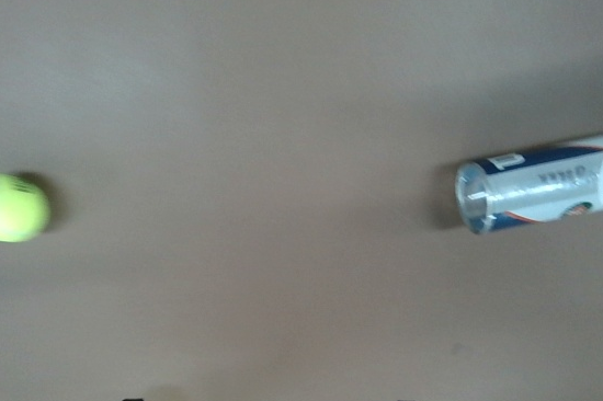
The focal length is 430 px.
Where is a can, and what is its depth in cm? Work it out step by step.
Position in the image: (556, 181)
Opposite edges: (546, 147), (561, 217)
Size in the image = sqrt((561 - 546)^2 + (217 - 147)^2) = 72 px
Real size: about 7.4 cm
Distance = focal length * real size / size in the image = 430 * 7.4 / 72 = 44.2 cm
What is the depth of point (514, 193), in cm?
41.4
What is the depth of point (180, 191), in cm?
46.0
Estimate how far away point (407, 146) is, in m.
0.455
